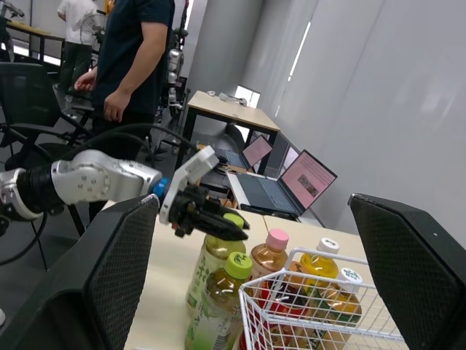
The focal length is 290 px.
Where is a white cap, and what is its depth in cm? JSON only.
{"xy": [328, 246], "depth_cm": 34.4}
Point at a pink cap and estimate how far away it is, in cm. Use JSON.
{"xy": [277, 237], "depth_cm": 39.5}
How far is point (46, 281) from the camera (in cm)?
5.7
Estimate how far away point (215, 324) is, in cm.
34.1
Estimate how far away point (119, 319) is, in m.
0.068
